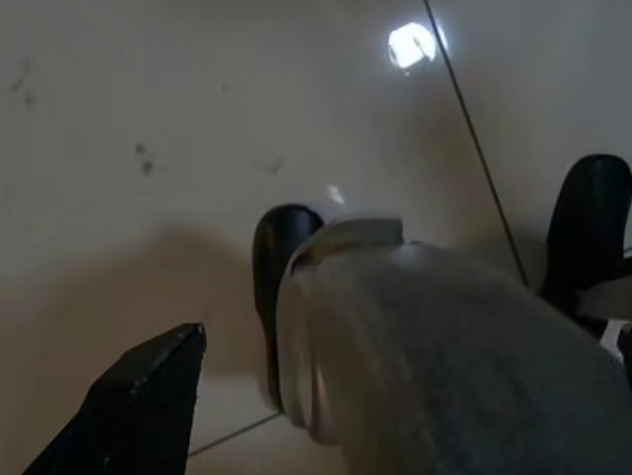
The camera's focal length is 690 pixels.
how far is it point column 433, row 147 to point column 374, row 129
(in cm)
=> ~5.2 centimetres
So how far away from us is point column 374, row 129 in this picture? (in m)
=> Roughly 0.586 metres.
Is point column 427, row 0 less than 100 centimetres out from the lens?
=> yes
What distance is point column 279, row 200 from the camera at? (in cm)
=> Maybe 57.6 centimetres.
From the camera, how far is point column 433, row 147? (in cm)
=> About 58.9 centimetres.
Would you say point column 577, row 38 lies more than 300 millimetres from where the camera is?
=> yes
